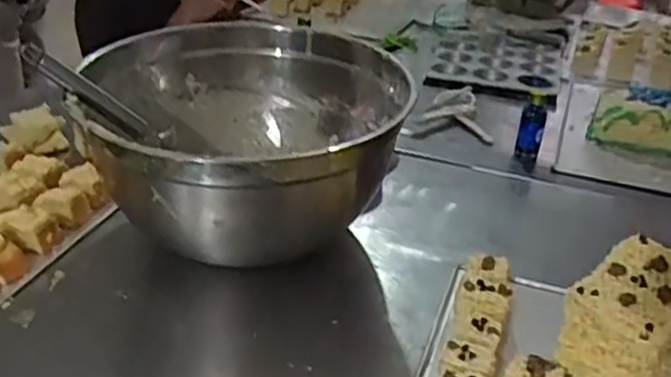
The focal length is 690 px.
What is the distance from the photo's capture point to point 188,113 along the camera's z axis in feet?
2.505

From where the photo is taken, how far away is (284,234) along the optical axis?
23.91 inches

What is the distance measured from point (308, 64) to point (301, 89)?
0.100 ft

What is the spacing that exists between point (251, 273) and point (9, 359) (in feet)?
0.666

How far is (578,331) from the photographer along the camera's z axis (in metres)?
0.537

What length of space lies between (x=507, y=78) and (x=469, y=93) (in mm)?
135

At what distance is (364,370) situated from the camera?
559 millimetres

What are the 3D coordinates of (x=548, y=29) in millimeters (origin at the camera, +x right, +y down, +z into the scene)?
(417, -310, 1351)

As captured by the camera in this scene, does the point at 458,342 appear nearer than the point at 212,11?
Yes

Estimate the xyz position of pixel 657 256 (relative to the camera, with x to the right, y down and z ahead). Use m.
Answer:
(0.258, 0.054, 0.552)

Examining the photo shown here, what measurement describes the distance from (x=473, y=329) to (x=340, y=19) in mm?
949

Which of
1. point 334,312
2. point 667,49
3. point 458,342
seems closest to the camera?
point 458,342

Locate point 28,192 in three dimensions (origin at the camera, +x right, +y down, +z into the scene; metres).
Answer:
(-0.307, 0.004, 0.690)

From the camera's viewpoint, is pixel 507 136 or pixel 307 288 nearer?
pixel 307 288

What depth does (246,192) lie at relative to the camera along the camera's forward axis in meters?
0.535

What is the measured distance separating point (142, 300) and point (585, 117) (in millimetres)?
769

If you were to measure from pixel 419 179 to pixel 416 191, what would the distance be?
27 mm

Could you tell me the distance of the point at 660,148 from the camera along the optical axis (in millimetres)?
898

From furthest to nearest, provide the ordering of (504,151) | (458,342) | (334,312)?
(504,151), (334,312), (458,342)

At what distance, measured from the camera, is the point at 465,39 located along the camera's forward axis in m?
1.236

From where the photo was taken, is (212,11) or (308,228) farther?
(212,11)

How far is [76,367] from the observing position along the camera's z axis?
52.7cm

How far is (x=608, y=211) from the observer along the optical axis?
80.5cm
